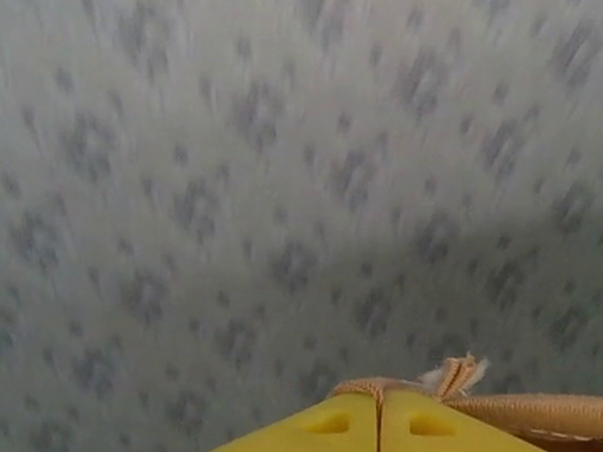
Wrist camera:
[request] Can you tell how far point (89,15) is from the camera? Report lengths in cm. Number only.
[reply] 41.5
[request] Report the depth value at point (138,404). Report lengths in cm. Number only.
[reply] 58.5
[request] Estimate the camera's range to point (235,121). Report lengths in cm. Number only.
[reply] 45.9
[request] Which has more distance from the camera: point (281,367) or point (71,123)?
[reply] point (281,367)
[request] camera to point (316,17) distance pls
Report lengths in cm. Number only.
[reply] 42.6
